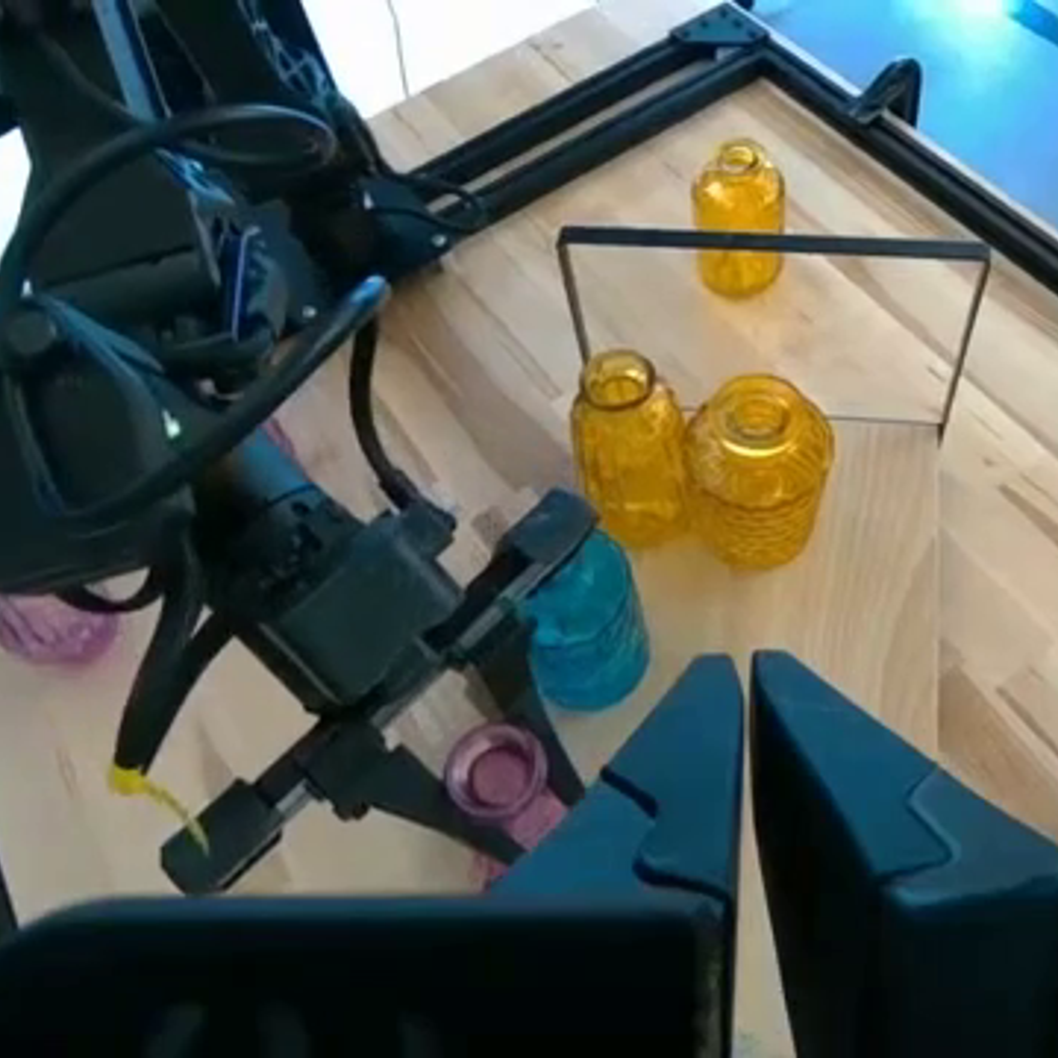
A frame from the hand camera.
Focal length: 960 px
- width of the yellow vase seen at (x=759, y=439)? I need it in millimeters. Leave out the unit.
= 65
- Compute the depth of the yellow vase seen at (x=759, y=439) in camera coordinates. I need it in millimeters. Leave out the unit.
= 434
